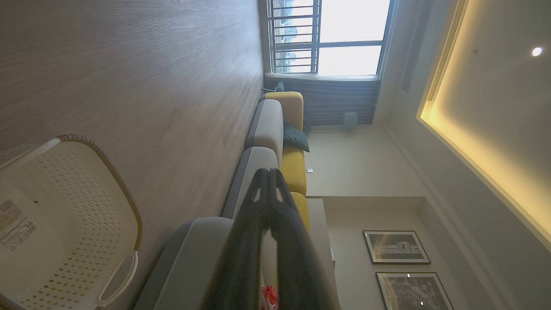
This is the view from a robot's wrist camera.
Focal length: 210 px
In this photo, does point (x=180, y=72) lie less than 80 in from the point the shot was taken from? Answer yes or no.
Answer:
yes
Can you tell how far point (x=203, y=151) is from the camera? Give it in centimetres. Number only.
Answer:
119.5
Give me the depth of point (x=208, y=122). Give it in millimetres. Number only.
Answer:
1268
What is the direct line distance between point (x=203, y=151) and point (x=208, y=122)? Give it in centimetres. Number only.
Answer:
18.8
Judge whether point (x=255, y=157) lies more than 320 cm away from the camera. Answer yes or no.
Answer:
no
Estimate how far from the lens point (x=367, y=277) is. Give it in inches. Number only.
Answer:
86.2
